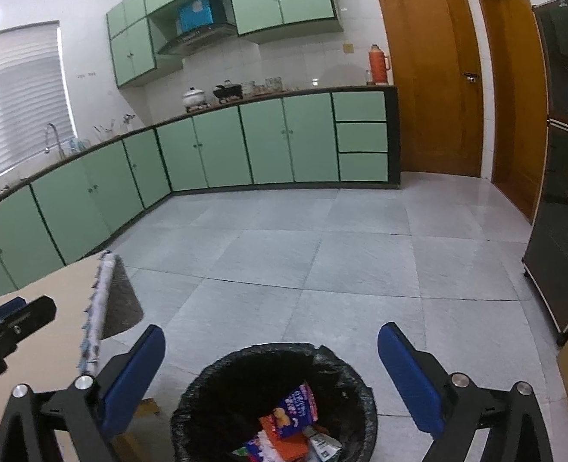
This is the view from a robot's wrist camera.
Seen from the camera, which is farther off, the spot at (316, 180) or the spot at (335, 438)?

The spot at (316, 180).

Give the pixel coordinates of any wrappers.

(293, 413)

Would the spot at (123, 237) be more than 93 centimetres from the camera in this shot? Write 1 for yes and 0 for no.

1

